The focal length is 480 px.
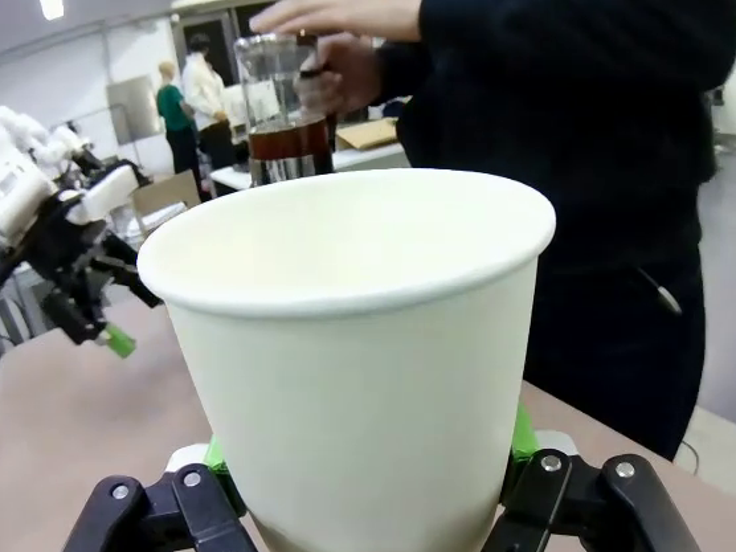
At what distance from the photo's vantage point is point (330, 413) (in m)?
0.073

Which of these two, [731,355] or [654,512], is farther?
[731,355]

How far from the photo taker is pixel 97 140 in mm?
5229

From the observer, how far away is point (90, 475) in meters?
0.409

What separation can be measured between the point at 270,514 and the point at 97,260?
0.467 meters

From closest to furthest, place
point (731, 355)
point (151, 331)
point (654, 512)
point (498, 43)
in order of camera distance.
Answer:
point (654, 512) → point (498, 43) → point (151, 331) → point (731, 355)

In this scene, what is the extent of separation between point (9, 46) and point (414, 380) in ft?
20.859

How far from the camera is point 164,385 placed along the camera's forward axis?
1.794 ft

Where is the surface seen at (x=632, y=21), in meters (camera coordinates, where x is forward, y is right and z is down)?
(0.268, 0.185, -0.177)

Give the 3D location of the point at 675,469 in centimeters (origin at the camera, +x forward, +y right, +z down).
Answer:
(30.1, 24.1, 15.1)

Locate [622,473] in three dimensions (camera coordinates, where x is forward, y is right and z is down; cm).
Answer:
(8.9, 5.6, 4.3)

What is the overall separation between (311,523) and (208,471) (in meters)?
0.029

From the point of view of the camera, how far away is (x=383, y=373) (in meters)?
0.069

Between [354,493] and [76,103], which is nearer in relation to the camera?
[354,493]

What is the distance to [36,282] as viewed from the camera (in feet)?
5.663

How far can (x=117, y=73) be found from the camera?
16.728 feet

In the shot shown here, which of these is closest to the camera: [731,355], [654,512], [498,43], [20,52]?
[654,512]

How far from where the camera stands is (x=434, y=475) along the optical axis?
0.082 m

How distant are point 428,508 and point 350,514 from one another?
15 mm

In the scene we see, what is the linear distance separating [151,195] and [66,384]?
0.988 feet

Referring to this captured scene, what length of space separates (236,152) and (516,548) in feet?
14.656

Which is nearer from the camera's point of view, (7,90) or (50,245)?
(50,245)

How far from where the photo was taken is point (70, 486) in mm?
396
